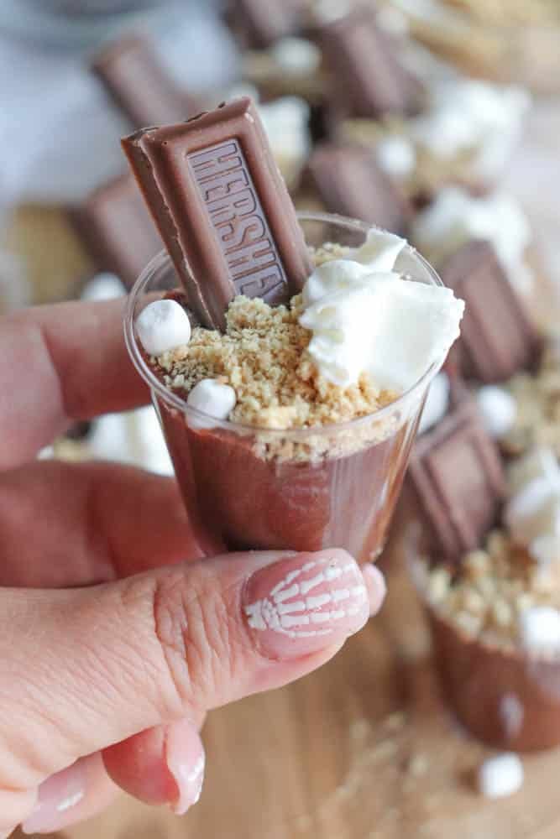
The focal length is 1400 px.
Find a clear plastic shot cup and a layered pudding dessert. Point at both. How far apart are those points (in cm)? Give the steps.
Clear plastic shot cup: at (288, 460), depth ≈ 18.6 cm
Layered pudding dessert: at (280, 344), depth ≈ 19.0 cm
Difference across the image ≈ 1.6 cm
Depth difference = 19.0 - 18.6 = 0.4 cm
Distance = √(difference across the image² + depth difference²) = √(1.6² + 0.4²) = 1.6 cm
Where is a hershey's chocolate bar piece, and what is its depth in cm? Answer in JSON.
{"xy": [222, 209], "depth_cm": 19.5}
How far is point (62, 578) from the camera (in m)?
0.263
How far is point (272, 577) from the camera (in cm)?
19.7
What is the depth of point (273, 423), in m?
0.181
